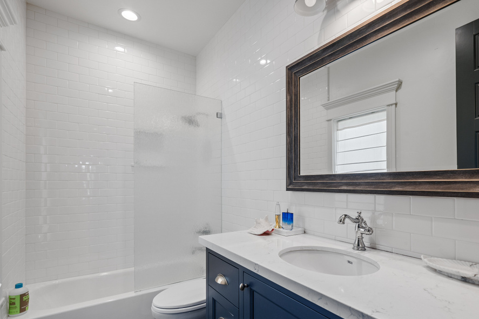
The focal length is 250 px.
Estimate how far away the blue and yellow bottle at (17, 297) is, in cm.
178.1
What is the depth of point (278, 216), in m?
1.729
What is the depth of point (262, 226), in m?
1.613
